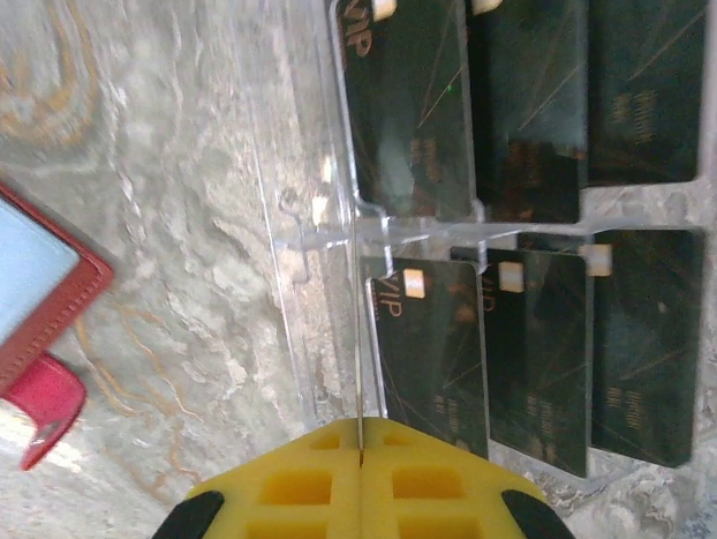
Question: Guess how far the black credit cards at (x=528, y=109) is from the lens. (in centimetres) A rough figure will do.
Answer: 14 centimetres

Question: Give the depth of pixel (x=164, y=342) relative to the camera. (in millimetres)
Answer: 188 millimetres

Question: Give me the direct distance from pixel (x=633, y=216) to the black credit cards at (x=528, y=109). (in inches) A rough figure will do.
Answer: 8 inches

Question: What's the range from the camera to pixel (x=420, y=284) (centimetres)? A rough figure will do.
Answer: 17 centimetres

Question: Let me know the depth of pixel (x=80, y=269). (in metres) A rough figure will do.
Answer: 0.17 metres

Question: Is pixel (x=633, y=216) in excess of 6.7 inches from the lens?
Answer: yes

